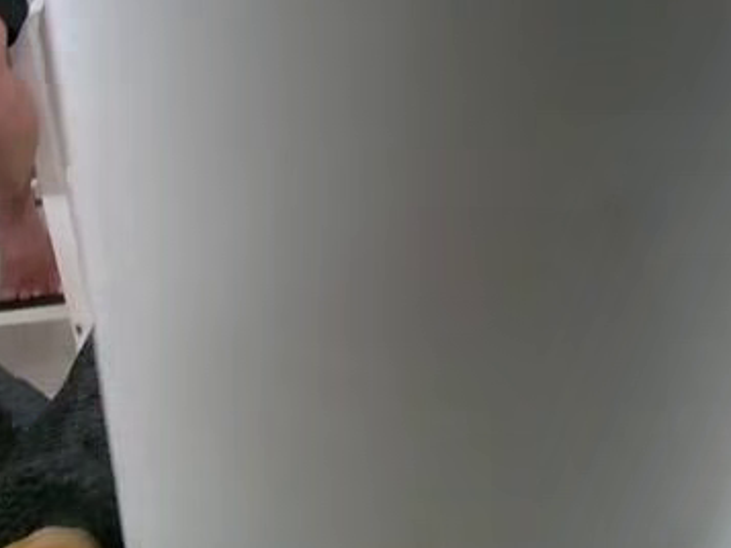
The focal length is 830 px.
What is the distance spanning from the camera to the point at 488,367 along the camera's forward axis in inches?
2.27

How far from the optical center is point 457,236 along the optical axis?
0.054 meters

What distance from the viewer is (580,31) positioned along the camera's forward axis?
0.051 m

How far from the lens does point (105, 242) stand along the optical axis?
0.061 metres

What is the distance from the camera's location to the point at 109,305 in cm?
6.3

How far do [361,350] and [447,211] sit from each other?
0.011 m

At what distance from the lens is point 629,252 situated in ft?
0.181

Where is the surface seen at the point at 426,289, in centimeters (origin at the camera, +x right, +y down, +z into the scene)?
(0.4, 0.1, 5.6)

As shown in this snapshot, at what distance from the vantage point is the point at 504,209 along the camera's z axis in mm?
54

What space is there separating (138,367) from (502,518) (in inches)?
1.14

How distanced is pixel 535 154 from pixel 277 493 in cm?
3.0

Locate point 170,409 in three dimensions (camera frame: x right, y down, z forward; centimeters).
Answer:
(-1.5, 1.0, 6.2)

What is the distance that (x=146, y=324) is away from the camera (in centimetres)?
6.1

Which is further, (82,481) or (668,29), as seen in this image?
(82,481)

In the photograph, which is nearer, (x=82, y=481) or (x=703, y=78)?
(x=703, y=78)

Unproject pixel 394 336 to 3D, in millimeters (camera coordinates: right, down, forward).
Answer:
(2, 4, 57)

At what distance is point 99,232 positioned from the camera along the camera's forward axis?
6.2 cm

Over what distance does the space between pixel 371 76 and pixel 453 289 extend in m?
0.015

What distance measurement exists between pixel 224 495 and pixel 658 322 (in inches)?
1.30
